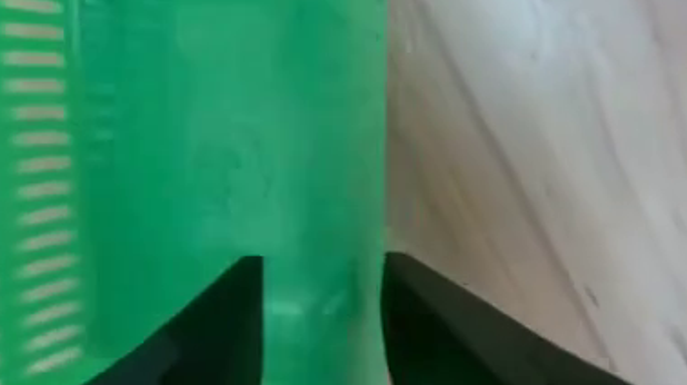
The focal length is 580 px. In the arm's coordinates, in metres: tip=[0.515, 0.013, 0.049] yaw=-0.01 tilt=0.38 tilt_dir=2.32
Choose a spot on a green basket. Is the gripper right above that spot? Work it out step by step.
Green basket: at (111, 2)
Spot straight below the gripper: (350, 240)
Error right in the image: about -0.063 m
Error up in the image: about 0.060 m
Image right, in the arm's axes = (cos(yaw), sin(yaw)) = (cos(-0.01), sin(-0.01)) = (1.000, -0.010)
Image up, in the arm's axes = (-sin(yaw), cos(yaw)) = (0.010, 1.000)
Move = error right * image right + error up * image up = -0.063 * (1.000, -0.010) + 0.060 * (0.010, 1.000) = (-0.062, 0.061) m
Goal = tip + move = (0.515, 0.013) + (-0.062, 0.061) = (0.453, 0.074) m
Distance to move = sqrt((-0.062)^2 + 0.061^2) = 0.087 m
Lined up (within 0.02 m)? 0.087 >= 0.02, so no
